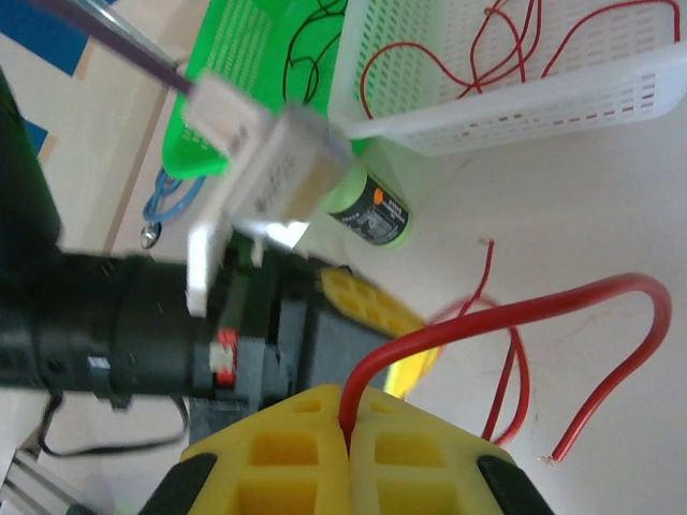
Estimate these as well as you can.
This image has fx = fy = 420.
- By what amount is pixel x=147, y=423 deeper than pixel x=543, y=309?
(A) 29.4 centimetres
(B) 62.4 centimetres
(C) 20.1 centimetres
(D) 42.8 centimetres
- (D) 42.8 centimetres
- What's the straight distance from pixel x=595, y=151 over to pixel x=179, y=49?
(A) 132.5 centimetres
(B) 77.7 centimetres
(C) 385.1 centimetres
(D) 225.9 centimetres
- (B) 77.7 centimetres
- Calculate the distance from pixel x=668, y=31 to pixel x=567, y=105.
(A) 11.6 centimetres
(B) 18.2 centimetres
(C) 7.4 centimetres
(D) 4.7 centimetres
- (A) 11.6 centimetres
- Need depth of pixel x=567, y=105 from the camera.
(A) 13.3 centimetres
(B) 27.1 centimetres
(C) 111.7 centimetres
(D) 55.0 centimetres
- (B) 27.1 centimetres
